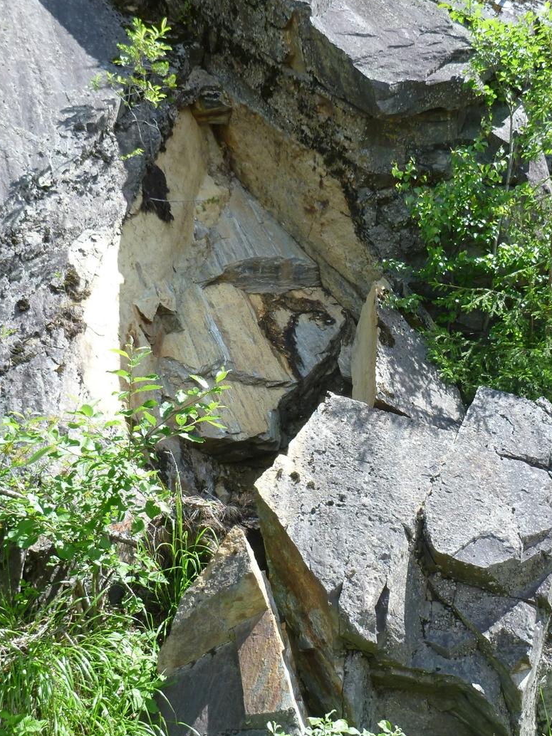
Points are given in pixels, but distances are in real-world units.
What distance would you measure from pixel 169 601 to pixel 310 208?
9.16ft

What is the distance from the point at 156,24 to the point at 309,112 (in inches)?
51.9

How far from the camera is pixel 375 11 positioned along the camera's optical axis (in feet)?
16.8

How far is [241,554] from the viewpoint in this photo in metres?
3.37

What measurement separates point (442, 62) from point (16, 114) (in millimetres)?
2590

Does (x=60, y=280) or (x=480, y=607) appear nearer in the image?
(x=480, y=607)

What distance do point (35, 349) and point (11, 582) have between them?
1.15 meters

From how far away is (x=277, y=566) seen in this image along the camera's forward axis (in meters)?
3.59

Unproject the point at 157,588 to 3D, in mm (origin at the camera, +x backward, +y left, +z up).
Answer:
(-3637, 561, -1048)

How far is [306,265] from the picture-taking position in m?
5.28

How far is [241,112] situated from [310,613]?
346 cm

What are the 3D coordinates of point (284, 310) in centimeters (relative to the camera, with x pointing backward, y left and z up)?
(-515, -6, 38)

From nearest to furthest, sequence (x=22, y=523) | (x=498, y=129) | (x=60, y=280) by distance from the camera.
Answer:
(x=22, y=523) → (x=60, y=280) → (x=498, y=129)

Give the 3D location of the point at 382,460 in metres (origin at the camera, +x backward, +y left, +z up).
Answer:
(-3.66, -0.51, -0.44)

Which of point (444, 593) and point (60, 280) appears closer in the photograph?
point (444, 593)

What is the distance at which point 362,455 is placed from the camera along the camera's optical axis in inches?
144

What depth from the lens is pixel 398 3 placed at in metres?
5.27

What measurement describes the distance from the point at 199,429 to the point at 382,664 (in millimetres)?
1871

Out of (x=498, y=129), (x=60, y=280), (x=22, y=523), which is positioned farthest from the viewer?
(x=498, y=129)

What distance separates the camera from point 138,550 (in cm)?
353

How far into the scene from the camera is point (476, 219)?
15.3ft

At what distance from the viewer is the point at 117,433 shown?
12.5 feet
